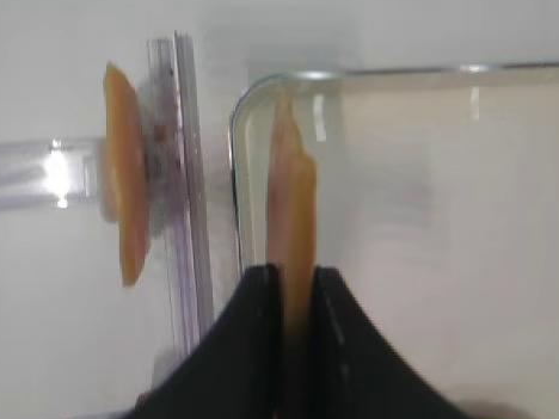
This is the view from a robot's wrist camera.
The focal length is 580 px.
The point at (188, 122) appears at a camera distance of 30.2cm.
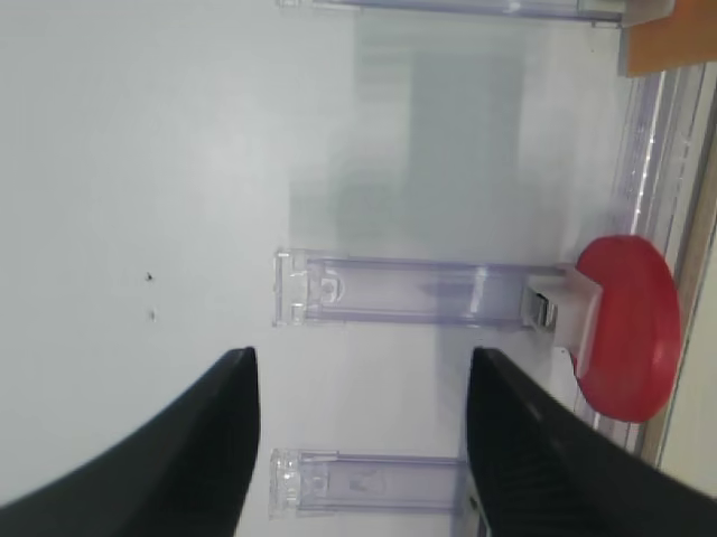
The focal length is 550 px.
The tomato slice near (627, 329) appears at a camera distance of 21.9cm.
